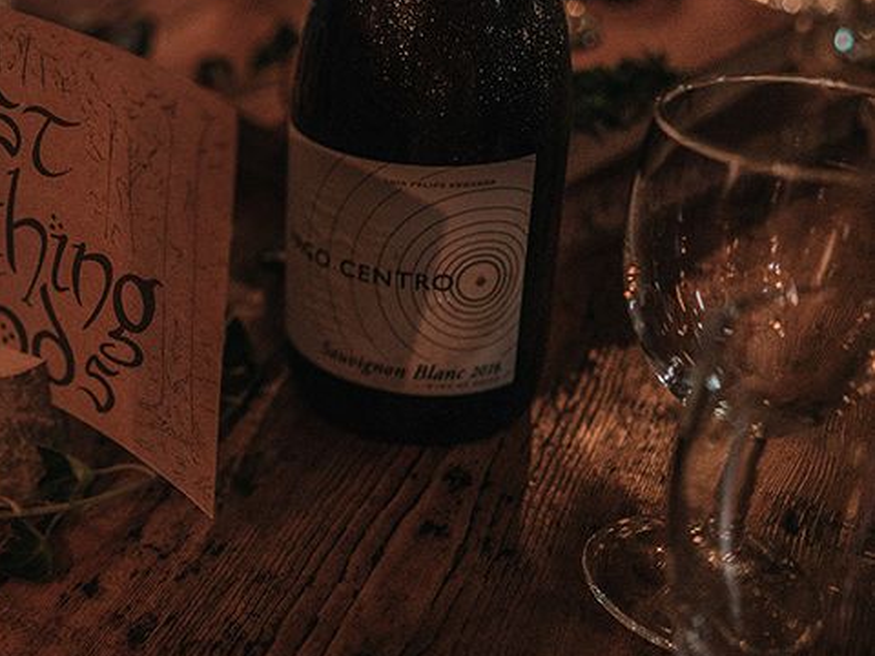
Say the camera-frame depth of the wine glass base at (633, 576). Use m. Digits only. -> 0.573
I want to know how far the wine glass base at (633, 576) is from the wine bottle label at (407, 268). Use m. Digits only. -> 0.111
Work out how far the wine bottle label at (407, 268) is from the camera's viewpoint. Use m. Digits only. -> 0.591
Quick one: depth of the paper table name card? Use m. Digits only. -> 0.595
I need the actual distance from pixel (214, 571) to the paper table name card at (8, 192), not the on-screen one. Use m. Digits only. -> 0.128
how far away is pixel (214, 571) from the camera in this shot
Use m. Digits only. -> 0.581
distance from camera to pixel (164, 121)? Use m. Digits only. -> 0.544
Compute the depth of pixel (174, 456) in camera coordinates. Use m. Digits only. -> 0.579
